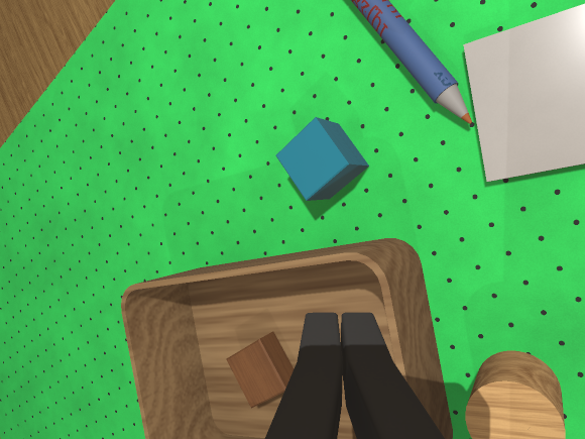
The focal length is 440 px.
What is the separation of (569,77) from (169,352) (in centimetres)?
32.2

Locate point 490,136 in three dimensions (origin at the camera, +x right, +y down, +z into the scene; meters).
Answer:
(0.111, -0.046, 0.242)

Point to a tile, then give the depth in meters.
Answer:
(552, 90), 0.226 meters

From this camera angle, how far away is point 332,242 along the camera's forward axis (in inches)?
12.01

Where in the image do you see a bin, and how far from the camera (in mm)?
(249, 308), 342 mm

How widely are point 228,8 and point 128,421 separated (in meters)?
0.388

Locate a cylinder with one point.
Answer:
[516,411]

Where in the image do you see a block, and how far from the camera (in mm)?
(321, 159), 264 mm

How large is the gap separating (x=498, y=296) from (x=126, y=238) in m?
0.320

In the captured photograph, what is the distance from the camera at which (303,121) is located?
30.9 cm

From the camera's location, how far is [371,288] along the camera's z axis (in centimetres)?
28.9

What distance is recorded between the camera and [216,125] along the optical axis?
1.142ft

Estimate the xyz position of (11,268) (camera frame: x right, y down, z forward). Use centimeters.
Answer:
(-32.6, 5.8, 51.4)

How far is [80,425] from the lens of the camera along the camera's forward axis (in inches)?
18.56

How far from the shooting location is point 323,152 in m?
0.263

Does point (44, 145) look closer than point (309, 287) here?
No

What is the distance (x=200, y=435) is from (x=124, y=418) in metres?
0.124

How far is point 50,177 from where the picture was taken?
462 mm

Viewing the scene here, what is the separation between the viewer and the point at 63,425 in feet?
1.599

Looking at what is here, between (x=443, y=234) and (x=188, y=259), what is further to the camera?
(x=188, y=259)

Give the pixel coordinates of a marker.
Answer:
[408,47]
